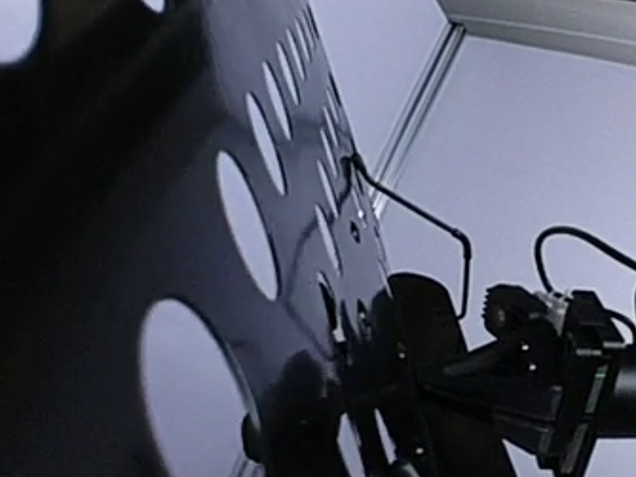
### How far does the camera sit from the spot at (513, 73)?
99 centimeters

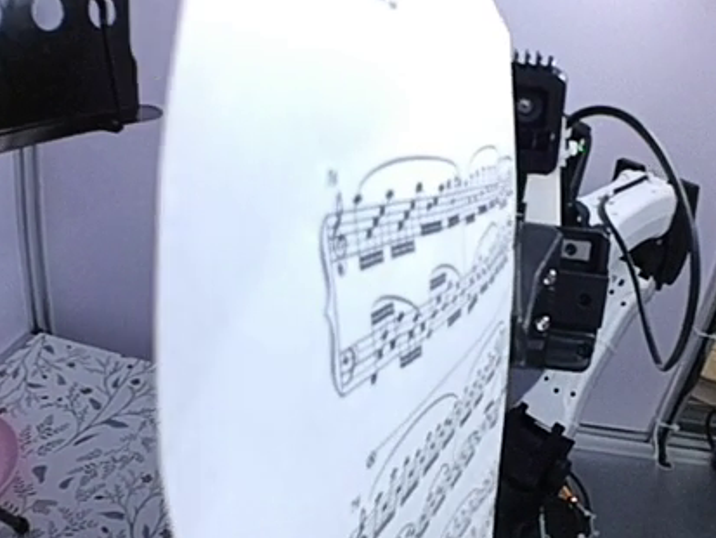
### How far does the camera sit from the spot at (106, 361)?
84 centimeters

